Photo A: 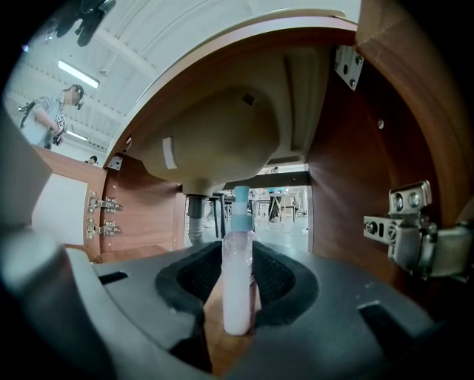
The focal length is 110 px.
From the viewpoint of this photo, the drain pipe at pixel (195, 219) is 9.7 in away.
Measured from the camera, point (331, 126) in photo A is 4.9 in away.
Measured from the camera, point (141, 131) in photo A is 7.6 in away.
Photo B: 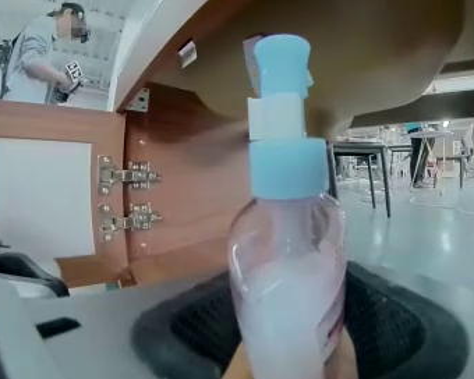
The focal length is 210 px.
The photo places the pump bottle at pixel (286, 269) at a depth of 2.6 in.
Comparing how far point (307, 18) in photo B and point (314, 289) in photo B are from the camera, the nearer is point (314, 289) in photo B.
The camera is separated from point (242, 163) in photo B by 21.5 in.
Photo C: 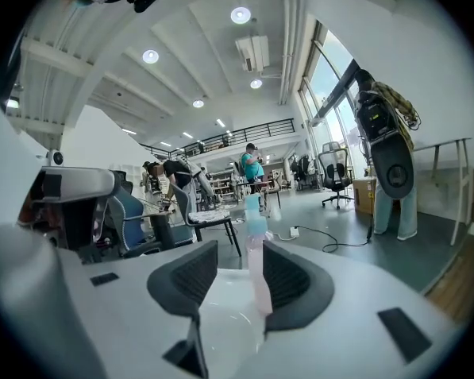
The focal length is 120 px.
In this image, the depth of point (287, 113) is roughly 197.0 in.
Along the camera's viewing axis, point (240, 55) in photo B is 7.7 in out.
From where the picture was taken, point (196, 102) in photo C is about 173.2 in away.
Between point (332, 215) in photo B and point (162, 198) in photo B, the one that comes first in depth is point (332, 215) in photo B.
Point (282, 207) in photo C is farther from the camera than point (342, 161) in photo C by 41.8 in.
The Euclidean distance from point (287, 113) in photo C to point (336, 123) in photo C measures 125.4 in.
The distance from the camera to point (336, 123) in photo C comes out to 98.0 in.
